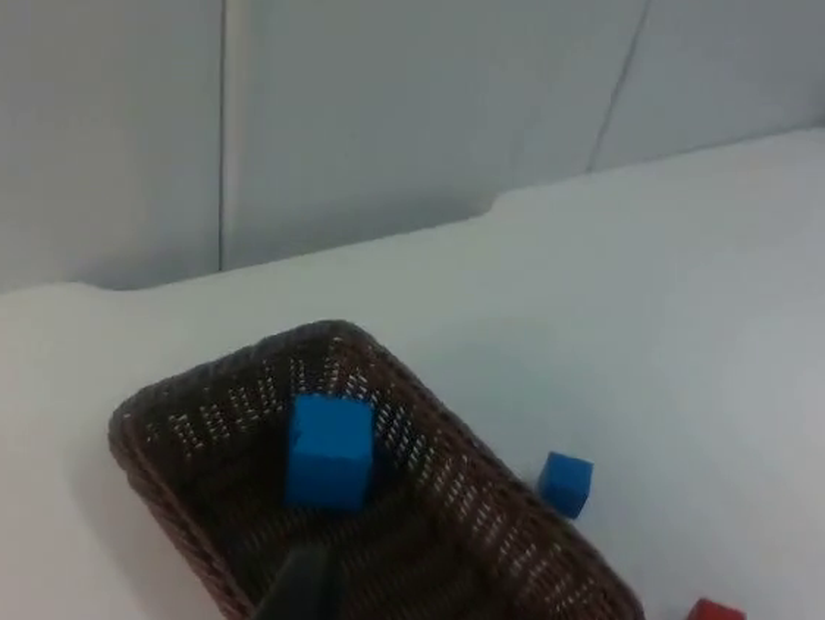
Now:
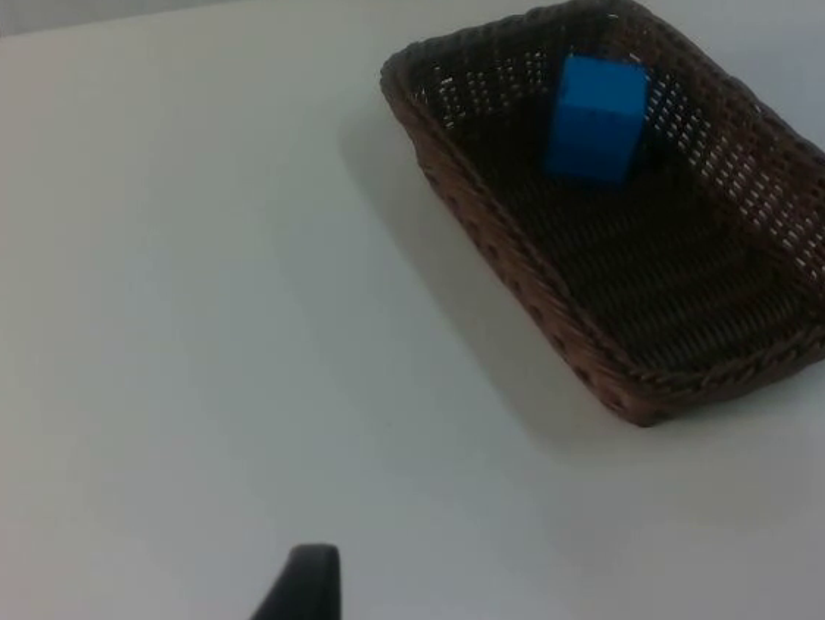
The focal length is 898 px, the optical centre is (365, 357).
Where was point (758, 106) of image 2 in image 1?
[474, 441]
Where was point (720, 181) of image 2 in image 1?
[447, 504]
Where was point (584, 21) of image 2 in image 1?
[311, 345]
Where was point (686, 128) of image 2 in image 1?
[413, 450]
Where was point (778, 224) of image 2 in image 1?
[503, 552]
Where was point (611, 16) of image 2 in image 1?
[336, 339]
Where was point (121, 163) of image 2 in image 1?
out of view
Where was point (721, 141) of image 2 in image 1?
[445, 468]
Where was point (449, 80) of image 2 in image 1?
[183, 417]
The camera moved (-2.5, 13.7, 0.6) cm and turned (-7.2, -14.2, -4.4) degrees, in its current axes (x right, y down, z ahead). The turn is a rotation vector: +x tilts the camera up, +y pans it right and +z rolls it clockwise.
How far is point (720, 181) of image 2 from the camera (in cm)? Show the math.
Match in image 1: (447, 504)
Lens distortion: small
Corrected for the turn = (447, 504) rotated by (7.2, 14.2, 4.4) degrees = (671, 409)
Parallax in y = 409 − 181 = 228 px
Pixels from centre = 409 − 357 = 52 px
Depth = (focal length × move down − pixels from centre × move ahead) / parallax = (898 × 13.7 − 52 × 0.6) / 228 = (12302.6 − 31.2) / 228 = 12271.4 / 228 = 53.8 cm
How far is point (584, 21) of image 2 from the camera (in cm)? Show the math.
Match in image 1: (311, 345)
Lens distortion: small
Corrected for the turn = (311, 345) rotated by (7.2, 14.2, 4.4) degrees = (542, 234)
Parallax in y = 234 − 21 = 213 px
Pixels from centre = 234 − 357 = -123 px
Depth = (focal length × move down − pixels from centre × move ahead) / parallax = (898 × 13.7 − (-123) × 0.6) / 213 = (12302.6 − (-73.8)) / 213 = 12376.4 / 213 = 58.1 cm
